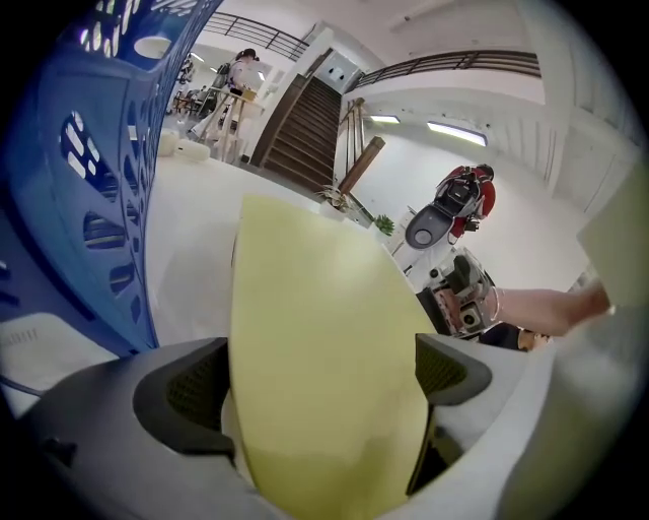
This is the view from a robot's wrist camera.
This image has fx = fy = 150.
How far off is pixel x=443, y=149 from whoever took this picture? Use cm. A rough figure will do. It's 213 cm away.
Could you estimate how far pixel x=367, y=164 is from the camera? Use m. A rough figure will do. Maybe 2.08 m.
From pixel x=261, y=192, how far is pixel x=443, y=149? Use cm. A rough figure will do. The distance is about 365 cm.
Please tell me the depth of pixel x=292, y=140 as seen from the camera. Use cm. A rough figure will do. I'd estimate 221 cm.
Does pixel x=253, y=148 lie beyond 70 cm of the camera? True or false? true
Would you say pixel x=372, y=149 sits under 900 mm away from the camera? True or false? false
